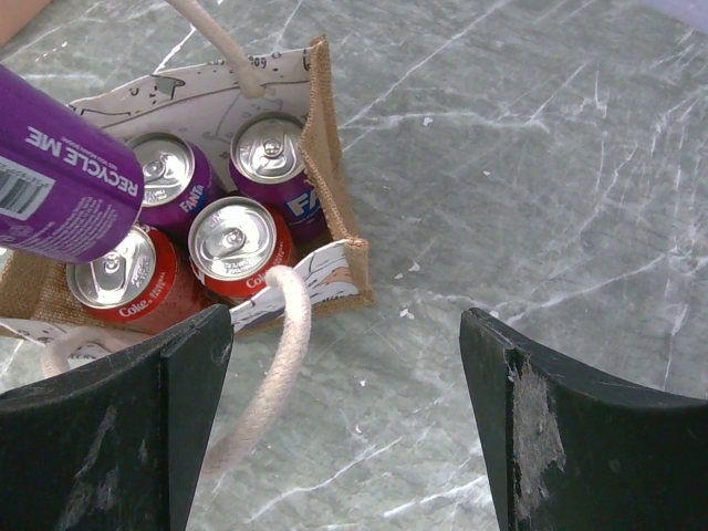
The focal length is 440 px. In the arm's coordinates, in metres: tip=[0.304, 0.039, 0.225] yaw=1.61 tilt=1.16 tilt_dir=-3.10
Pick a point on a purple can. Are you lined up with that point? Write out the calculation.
Purple can: pixel (72, 185)
Spot straight below the gripper: (358, 356)
Gap right in the image ≈ -0.113 m
Gap up in the image ≈ 0.050 m
Image right, in the arm's axes = (cos(yaw), sin(yaw)) = (cos(1.61), sin(1.61)) = (-0.039, 0.999)
Image up, in the arm's axes = (-sin(yaw), cos(yaw)) = (-0.999, -0.039)
Move = gap right × image right + gap up × image up = -0.113 × (-0.039, 0.999) + 0.050 × (-0.999, -0.039) = (-0.046, -0.115) m
Target = tip + move = (0.304, 0.039) + (-0.046, -0.115) = (0.258, -0.076) m
Distance to move = √((-0.046)² + (-0.115)²) = 0.124 m
Lined up (within 0.02 m)? 0.124 ≥ 0.02, so no
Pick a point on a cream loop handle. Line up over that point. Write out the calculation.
Cream loop handle: pixel (222, 43)
Spot straight below the gripper: (358, 356)
Gap right in the image ≈ -0.074 m
Gap up in the image ≈ 0.153 m
Image right, in the arm's axes = (cos(yaw), sin(yaw)) = (cos(1.61), sin(1.61)) = (-0.039, 0.999)
Image up, in the arm's axes = (-sin(yaw), cos(yaw)) = (-0.999, -0.039)
Move = gap right × image right + gap up × image up = -0.074 × (-0.039, 0.999) + 0.153 × (-0.999, -0.039) = (-0.150, -0.080) m
Target = tip + move = (0.304, 0.039) + (-0.150, -0.080) = (0.154, -0.041) m
Distance to move = √((-0.150)² + (-0.080)²) = 0.170 m
Lined up before moving (within 0.02 m)? 0.170 ≥ 0.02, so no
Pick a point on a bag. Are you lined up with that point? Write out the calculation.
Bag: pixel (197, 104)
Spot straight below the gripper: (358, 356)
Gap right in the image ≈ -0.104 m
Gap up in the image ≈ 0.149 m
Image right, in the arm's axes = (cos(yaw), sin(yaw)) = (cos(1.61), sin(1.61)) = (-0.039, 0.999)
Image up, in the arm's axes = (-sin(yaw), cos(yaw)) = (-0.999, -0.039)
Move = gap right × image right + gap up × image up = -0.104 × (-0.039, 0.999) + 0.149 × (-0.999, -0.039) = (-0.145, -0.110) m
Target = tip + move = (0.304, 0.039) + (-0.145, -0.110) = (0.159, -0.071) m
Distance to move = √((-0.145)² + (-0.110)²) = 0.182 m
Lined up (within 0.02 m)? 0.182 ≥ 0.02, so no
